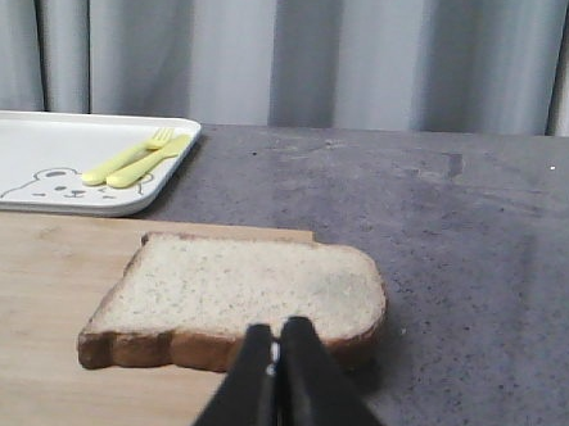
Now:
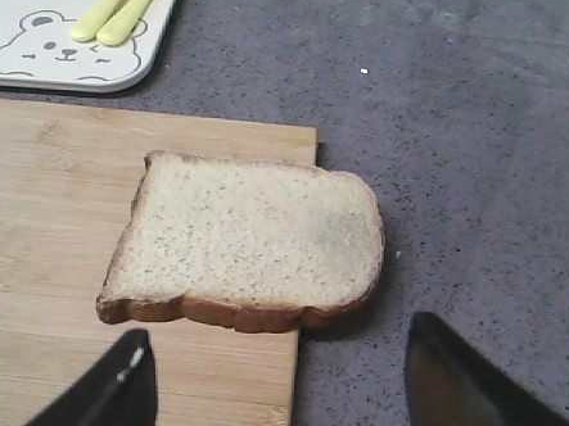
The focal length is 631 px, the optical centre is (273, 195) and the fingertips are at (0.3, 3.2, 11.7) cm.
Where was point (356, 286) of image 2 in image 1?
[359, 325]
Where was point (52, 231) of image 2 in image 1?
[39, 299]
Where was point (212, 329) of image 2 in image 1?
[202, 374]
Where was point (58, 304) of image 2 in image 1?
[35, 353]
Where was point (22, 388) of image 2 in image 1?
out of view
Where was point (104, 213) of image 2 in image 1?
[95, 287]
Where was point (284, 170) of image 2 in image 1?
[281, 244]
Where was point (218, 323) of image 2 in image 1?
[209, 368]
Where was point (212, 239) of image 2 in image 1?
[207, 290]
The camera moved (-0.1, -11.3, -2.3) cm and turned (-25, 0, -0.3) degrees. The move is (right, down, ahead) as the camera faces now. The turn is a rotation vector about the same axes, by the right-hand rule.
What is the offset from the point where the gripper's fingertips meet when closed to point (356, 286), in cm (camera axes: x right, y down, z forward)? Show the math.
Match in image 1: (359, 325)
Lens distortion: small
Corrected for the turn = (359, 325) rotated by (25, 0, 0.3) degrees = (360, 46)
Shift in y = 46 - 286 = -240 px
Pixels from centre = 46 - 195 = -149 px
Depth = (focal length · move down - pixels from centre · move ahead) / shift = (631 · (-11.3) - (-149) · (-2.3)) / (-240) = (-7130.3 - 342.7) / (-240) = -7473 / (-240) = 31.1 cm
Right of the camera = (x - centre x) · depth / focal length = (356 - 273) · 31.1 / 631 = 4.1 cm
Down from the camera = (y - centre y) · depth / focal length = (286 - 195) · 31.1 / 631 = 4.5 cm
From the fingertips = (right, down, depth) - fingertips = (4.1, 4.5, 31.1) - (0.3, 3.2, 11.7) = (3.8, 1.3, 19.4) cm
Would the fingertips close on that exact spot? no
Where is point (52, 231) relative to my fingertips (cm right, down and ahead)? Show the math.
Match in image 1: (39, 299)
Lens distortion: small
Corrected for the turn = (39, 299) rotated by (25, 0, 0.3) degrees = (33, 17)
Shift in y = 17 - 231 = -214 px
Pixels from centre = 17 - 195 = -178 px
Depth = (focal length · move down - pixels from centre · move ahead) / shift = (631 · (-11.3) - (-178) · (-2.3)) / (-214) = (-7130.3 - 409.4) / (-214) = -7539.7 / (-214) = 35.2 cm
Right of the camera = (x - centre x) · depth / focal length = (52 - 273) · 35.2 / 631 = -12.3 cm
Down from the camera = (y - centre y) · depth / focal length = (231 - 195) · 35.2 / 631 = 2.0 cm
From the fingertips = (right, down, depth) - fingertips = (-12.3, 2.0, 35.2) - (0.3, 3.2, 11.7) = (-12.6, -1.2, 23.5) cm
Would the fingertips close on that exact spot? no
